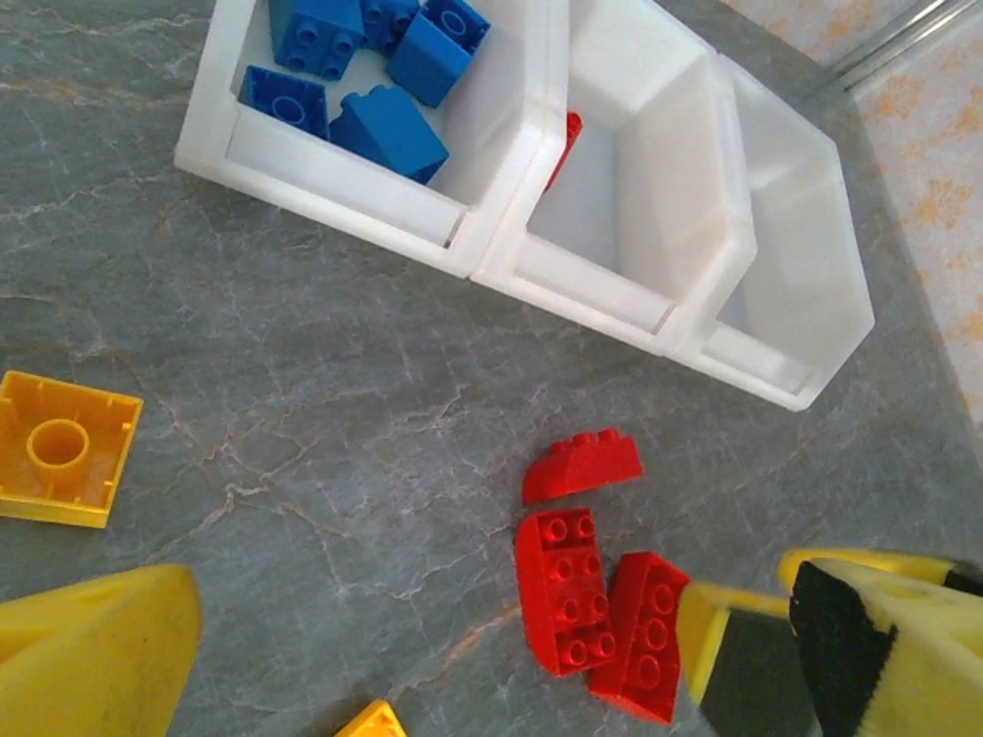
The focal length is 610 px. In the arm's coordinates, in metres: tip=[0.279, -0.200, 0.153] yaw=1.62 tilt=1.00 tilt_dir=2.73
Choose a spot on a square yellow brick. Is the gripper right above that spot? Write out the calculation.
Square yellow brick: pixel (66, 433)
Where the gripper would land: (257, 611)
Gap right in the image ≈ -0.064 m
Gap up in the image ≈ 0.041 m
Image right, in the arm's axes = (cos(yaw), sin(yaw)) = (cos(1.62), sin(1.62)) = (-0.049, 0.999)
Image up, in the arm's axes = (-sin(yaw), cos(yaw)) = (-0.999, -0.049)
Move = gap right × image right + gap up × image up = -0.064 × (-0.049, 0.999) + 0.041 × (-0.999, -0.049) = (-0.038, -0.066) m
Goal = tip + move = (0.279, -0.200) + (-0.038, -0.066) = (0.241, -0.266) m
Distance to move = √((-0.038)² + (-0.066)²) = 0.076 m
Lined up (within 0.02 m)? 0.076 ≥ 0.02, so no
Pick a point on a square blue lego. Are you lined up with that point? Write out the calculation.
Square blue lego: pixel (380, 126)
Where the gripper would land: (257, 611)
Gap right in the image ≈ 0.014 m
Gap up in the image ≈ 0.190 m
Image right, in the arm's axes = (cos(yaw), sin(yaw)) = (cos(1.62), sin(1.62)) = (-0.049, 0.999)
Image up, in the arm's axes = (-sin(yaw), cos(yaw)) = (-0.999, -0.049)
Move = gap right × image right + gap up × image up = 0.014 × (-0.049, 0.999) + 0.190 × (-0.999, -0.049) = (-0.190, 0.005) m
Goal = tip + move = (0.279, -0.200) + (-0.190, 0.005) = (0.089, -0.195) m
Distance to move = √((-0.190)² + 0.005²) = 0.190 m
Lined up (within 0.02 m)? 0.190 ≥ 0.02, so no
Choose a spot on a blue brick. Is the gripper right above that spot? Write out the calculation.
Blue brick: pixel (318, 34)
Where the gripper would land: (257, 611)
Gap right in the image ≈ -0.015 m, ignoring height (the point only appears right of the landing spot because of the viewpoint)
Gap up in the image ≈ 0.232 m
Image right, in the arm's axes = (cos(yaw), sin(yaw)) = (cos(1.62), sin(1.62)) = (-0.049, 0.999)
Image up, in the arm's axes = (-sin(yaw), cos(yaw)) = (-0.999, -0.049)
Move = gap right × image right + gap up × image up = -0.015 × (-0.049, 0.999) + 0.232 × (-0.999, -0.049) = (-0.231, -0.026) m
Goal = tip + move = (0.279, -0.200) + (-0.231, -0.026) = (0.048, -0.226) m
Distance to move = √((-0.231)² + (-0.026)²) = 0.232 m
Lined up (within 0.02 m)? 0.232 ≥ 0.02, so no
